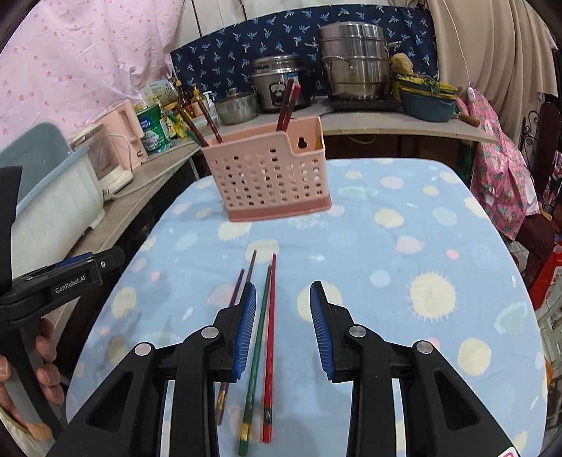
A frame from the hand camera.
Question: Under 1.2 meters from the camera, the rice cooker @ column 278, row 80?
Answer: yes

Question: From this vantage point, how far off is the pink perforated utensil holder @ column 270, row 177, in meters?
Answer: 0.338 meters

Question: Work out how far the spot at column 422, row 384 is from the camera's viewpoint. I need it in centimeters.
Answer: 4.6 centimeters

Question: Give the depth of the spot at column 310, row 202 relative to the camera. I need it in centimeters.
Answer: 36.7 centimeters

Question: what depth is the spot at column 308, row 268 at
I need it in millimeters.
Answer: 289 millimeters

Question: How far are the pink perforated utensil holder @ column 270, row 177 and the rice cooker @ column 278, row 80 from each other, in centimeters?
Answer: 67.8 centimeters

